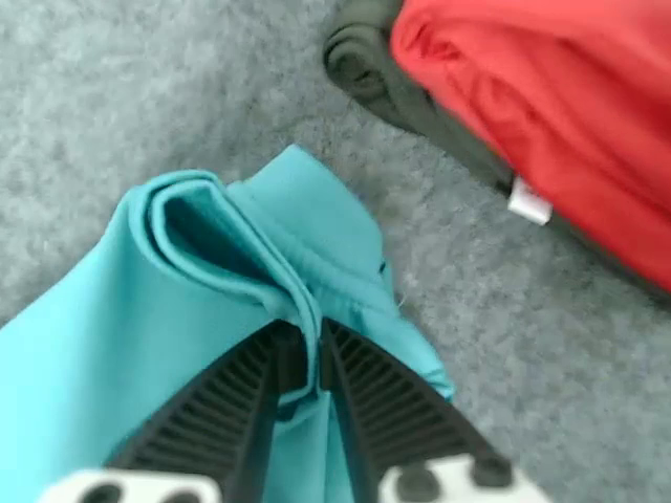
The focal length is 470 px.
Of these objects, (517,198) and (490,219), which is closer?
(517,198)

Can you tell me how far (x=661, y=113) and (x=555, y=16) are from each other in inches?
1.49

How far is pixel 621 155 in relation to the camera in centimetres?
12.2

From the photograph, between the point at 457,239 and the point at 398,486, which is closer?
the point at 398,486

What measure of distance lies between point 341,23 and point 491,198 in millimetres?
80

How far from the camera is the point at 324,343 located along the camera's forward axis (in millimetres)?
118

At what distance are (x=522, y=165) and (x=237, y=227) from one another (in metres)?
0.084

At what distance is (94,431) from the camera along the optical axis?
0.131m

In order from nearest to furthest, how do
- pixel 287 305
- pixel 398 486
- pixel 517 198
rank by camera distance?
pixel 398 486 < pixel 287 305 < pixel 517 198

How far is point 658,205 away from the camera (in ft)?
0.426

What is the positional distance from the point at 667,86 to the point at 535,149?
32 millimetres

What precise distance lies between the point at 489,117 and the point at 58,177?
142 mm

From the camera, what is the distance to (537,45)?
0.111 metres

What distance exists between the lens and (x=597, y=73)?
113 millimetres

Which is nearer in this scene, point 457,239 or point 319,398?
point 319,398

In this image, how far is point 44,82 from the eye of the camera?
0.544 feet

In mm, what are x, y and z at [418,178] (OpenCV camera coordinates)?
(31, -27, 171)

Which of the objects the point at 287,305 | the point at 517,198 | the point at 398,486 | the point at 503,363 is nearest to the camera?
the point at 398,486

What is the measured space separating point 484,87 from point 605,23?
29mm

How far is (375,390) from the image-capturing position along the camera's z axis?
0.320 ft

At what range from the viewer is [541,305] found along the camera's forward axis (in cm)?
17.1

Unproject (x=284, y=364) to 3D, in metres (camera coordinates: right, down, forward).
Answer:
(-0.012, 0.027, 0.113)

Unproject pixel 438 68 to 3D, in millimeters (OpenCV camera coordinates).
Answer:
(26, -47, 120)
